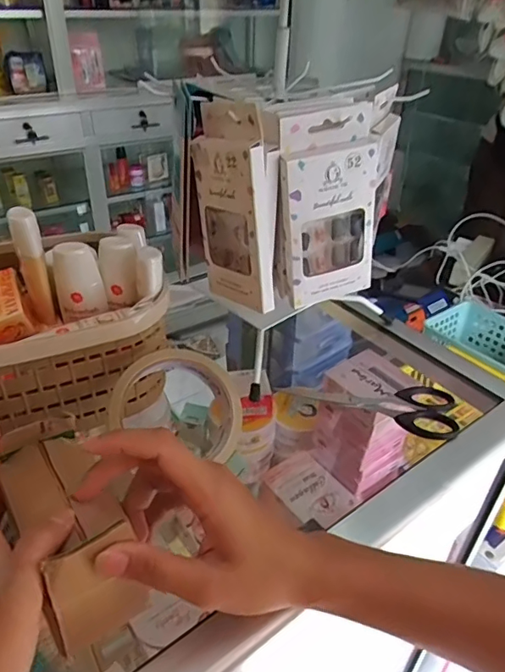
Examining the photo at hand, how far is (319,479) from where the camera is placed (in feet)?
2.003

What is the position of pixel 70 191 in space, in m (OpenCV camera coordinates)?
(-0.659, -0.524, 1.887)

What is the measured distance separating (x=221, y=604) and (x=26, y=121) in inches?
63.05

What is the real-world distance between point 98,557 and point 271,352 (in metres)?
0.556

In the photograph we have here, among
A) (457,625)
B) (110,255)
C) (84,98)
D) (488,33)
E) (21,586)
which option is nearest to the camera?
(21,586)

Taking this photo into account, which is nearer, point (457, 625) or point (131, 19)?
point (457, 625)

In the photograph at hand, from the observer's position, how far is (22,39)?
5.490 ft

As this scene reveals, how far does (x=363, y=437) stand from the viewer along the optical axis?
21.67 inches

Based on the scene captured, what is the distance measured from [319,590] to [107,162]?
5.589ft

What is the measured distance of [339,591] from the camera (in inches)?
11.12

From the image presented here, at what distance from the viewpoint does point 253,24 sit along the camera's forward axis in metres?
2.114

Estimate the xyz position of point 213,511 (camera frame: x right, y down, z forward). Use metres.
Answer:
(-0.020, 0.090, 0.266)

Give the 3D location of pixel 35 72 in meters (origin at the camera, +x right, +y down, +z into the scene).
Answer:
(-0.682, -0.828, 1.631)

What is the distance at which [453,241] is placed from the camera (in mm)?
1243

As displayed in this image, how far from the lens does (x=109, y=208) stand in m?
1.789

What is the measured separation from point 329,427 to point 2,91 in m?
1.623

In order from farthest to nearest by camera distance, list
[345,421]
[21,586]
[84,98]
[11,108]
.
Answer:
1. [84,98]
2. [11,108]
3. [345,421]
4. [21,586]

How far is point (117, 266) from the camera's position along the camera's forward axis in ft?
1.360

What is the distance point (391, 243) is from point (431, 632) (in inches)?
106.31

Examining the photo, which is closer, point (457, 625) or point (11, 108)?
point (457, 625)

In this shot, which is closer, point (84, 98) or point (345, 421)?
point (345, 421)

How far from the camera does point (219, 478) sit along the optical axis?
27.3cm
